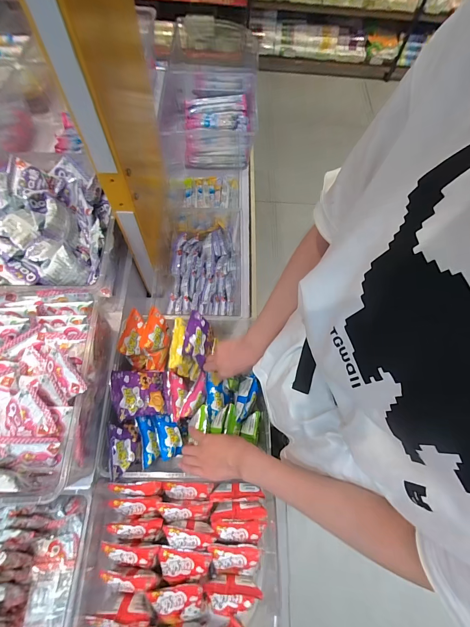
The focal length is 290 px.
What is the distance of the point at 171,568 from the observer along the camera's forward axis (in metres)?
0.513

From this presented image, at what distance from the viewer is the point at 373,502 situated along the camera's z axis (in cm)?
33.2

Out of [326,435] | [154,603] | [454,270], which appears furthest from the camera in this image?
[154,603]

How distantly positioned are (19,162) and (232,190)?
0.541m

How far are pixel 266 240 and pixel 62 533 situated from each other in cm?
169.0

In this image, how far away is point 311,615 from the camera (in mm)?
1305

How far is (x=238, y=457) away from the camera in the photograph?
0.456 meters

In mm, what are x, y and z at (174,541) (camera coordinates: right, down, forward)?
(-105, 396, 504)

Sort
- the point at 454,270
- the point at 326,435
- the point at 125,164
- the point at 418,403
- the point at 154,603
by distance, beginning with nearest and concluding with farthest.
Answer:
the point at 454,270 < the point at 418,403 < the point at 326,435 < the point at 154,603 < the point at 125,164

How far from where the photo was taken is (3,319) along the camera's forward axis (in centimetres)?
45.3

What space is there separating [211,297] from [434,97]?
57.3 cm

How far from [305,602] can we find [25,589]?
1.368m

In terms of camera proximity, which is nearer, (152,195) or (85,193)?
(85,193)

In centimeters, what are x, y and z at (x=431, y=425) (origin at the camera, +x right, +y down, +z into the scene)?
(12.6, 7.2, 18.7)

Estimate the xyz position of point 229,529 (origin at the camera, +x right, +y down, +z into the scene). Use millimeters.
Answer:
(-9, 385, 519)

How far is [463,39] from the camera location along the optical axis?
0.159 m

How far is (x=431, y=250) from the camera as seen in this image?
0.177 m

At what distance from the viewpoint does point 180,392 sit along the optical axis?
61.4 centimetres

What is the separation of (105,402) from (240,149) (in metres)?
0.889

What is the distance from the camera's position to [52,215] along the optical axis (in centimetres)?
53.1

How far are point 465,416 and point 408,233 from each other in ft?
0.383

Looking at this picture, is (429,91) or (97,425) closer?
(429,91)

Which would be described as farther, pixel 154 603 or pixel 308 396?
pixel 154 603
